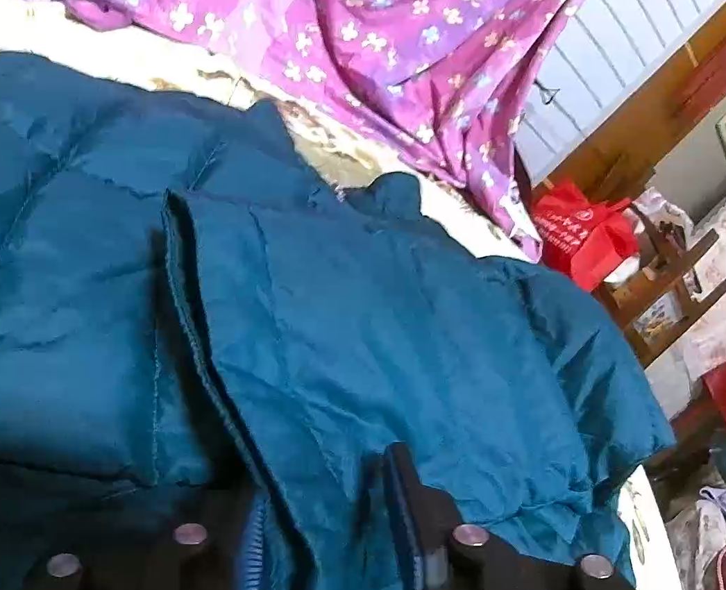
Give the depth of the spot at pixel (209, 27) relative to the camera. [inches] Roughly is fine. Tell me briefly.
In camera coordinates, the spot at pixel (209, 27) has a depth of 20 inches.
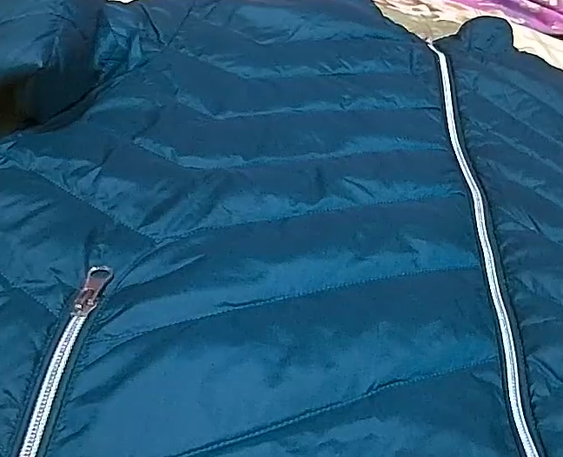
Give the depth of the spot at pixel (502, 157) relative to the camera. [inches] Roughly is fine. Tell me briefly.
In camera coordinates, the spot at pixel (502, 157) has a depth of 13 inches.
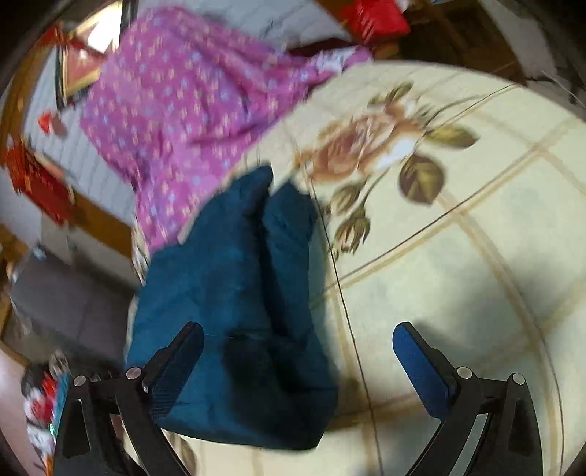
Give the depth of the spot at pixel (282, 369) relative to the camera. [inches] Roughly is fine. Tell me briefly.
In camera coordinates, the spot at pixel (282, 369) has a depth of 5 inches.
